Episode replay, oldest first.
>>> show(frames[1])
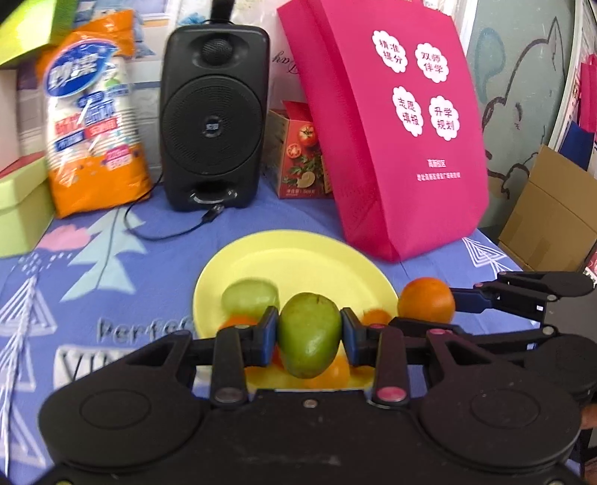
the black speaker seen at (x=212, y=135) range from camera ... 28 cm
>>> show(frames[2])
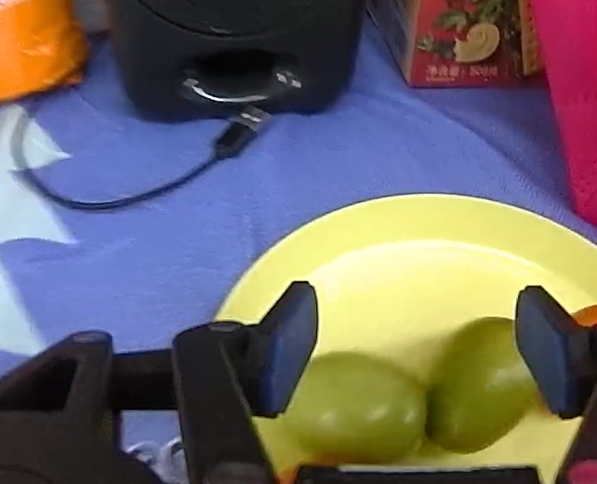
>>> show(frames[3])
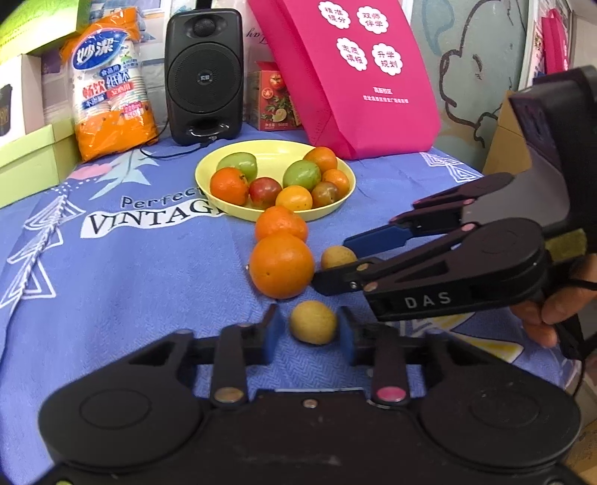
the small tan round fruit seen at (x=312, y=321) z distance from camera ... 15 cm
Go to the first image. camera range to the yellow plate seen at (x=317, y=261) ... 30 cm
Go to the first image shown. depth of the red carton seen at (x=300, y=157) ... 36 cm
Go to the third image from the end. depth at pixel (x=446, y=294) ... 18 cm
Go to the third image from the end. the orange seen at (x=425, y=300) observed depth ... 18 cm
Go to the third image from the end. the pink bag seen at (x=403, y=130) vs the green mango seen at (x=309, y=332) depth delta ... 19 cm
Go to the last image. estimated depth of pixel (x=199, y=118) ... 38 cm
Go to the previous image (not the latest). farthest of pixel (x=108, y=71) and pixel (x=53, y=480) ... Pixel (x=108, y=71)
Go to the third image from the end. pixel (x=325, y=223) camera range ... 36 cm
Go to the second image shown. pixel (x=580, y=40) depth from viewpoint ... 24 cm
